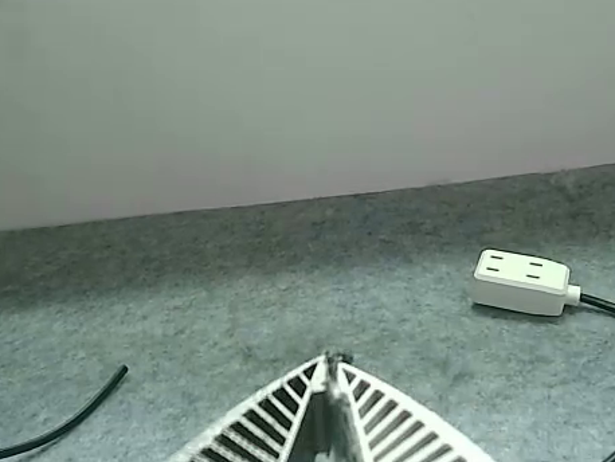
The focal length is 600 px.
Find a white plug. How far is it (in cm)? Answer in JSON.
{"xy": [508, 281], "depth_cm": 32.5}
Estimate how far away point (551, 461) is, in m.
0.254
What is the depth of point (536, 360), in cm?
30.3
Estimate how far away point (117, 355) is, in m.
0.349
